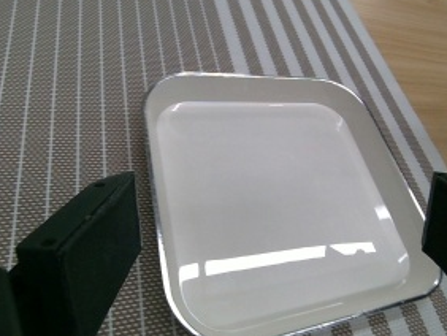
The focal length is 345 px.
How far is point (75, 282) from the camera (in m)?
0.06
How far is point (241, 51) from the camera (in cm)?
25.9
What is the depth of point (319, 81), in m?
0.24
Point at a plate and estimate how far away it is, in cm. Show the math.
Pixel: (273, 202)
Edges: (239, 74), (315, 326)
Apparent span = sqrt((315 - 239)**2 + (326 - 74)**2) = 263 px
Physical span ~ 15.0 cm
Distance = focal length * physical span / apparent span = 345 * 15.0 / 263 = 19.7 cm
